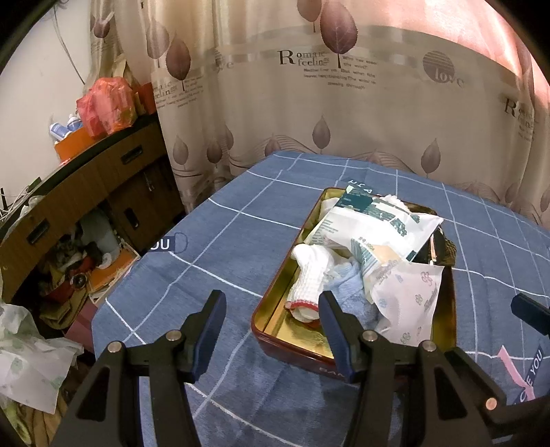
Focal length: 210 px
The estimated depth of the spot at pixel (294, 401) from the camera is fourteen centimetres.
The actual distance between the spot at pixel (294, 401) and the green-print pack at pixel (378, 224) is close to seventeen centimetres.
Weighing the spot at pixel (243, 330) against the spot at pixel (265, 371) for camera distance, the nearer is the spot at pixel (265, 371).
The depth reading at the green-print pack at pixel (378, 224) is sixteen centimetres.
